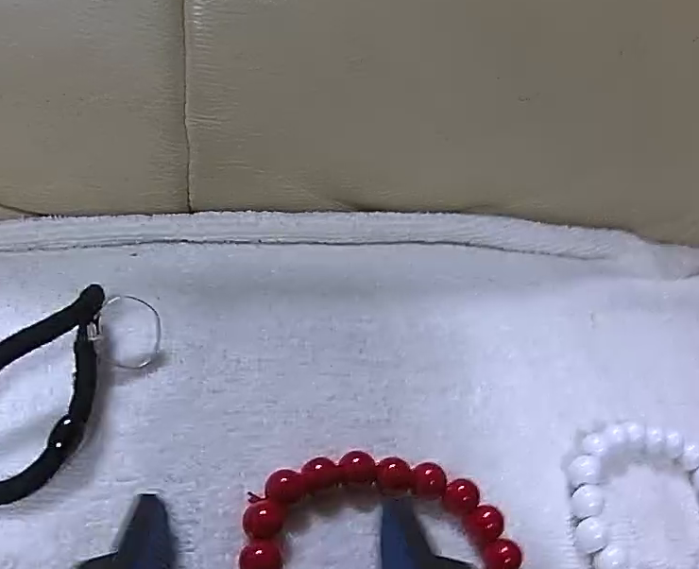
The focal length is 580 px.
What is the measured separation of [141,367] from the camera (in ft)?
0.472

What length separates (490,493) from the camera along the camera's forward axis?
0.464ft

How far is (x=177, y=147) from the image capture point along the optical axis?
0.172 m

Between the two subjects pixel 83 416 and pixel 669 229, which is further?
pixel 669 229

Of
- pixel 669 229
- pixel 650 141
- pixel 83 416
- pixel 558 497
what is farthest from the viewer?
pixel 669 229

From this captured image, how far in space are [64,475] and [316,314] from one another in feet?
0.284

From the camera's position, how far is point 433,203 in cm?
21.4

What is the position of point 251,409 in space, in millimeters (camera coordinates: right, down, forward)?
(-24, 31, 142)

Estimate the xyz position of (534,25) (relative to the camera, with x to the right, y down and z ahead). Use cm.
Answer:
(7.2, -9.9, 19.9)

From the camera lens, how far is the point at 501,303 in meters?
0.200

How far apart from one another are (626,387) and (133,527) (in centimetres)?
16.5

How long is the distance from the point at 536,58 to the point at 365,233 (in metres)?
0.096

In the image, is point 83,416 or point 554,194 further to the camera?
point 554,194

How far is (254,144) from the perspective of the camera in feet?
0.591

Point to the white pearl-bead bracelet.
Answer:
[648, 519]

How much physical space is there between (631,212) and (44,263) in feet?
0.814

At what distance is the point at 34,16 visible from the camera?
0.144 m

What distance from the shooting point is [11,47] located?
0.146m
